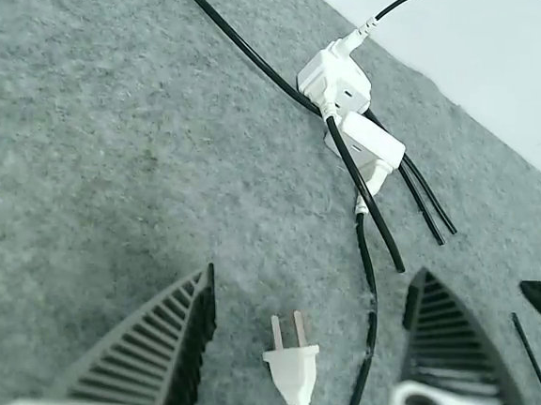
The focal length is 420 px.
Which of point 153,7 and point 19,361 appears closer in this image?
point 19,361

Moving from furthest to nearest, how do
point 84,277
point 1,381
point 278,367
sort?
point 278,367, point 84,277, point 1,381

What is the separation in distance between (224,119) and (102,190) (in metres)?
0.072

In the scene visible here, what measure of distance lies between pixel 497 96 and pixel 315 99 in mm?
243

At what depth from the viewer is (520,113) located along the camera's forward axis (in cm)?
41.3

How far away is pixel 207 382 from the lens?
0.154 metres

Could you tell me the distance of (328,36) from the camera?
12.14 inches

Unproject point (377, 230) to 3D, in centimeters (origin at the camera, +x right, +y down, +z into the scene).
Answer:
(6.0, 1.6, 23.9)

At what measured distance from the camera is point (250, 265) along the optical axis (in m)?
0.183

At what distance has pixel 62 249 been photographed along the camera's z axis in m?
0.144

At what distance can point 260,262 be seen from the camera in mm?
186

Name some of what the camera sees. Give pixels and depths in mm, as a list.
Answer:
- plug (292, 362): 168 mm
- connectors (334, 82): 263 mm

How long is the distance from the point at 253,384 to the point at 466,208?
21.1cm

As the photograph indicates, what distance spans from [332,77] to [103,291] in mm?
186

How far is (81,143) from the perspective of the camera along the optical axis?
162mm

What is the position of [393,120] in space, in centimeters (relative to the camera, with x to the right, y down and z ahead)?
(8.4, -5.6, 29.2)

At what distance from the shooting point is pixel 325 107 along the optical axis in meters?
0.252

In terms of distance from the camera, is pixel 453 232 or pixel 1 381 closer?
pixel 1 381
